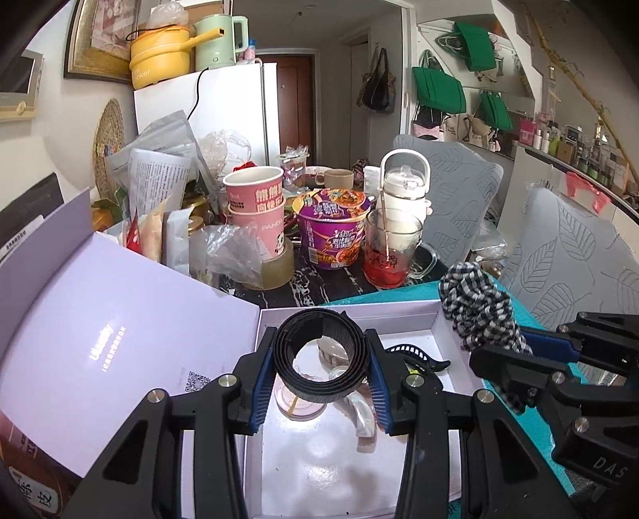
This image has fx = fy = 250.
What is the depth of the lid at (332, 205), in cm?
42.0
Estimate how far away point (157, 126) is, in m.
0.30
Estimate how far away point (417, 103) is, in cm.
137.4
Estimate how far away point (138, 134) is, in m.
0.57
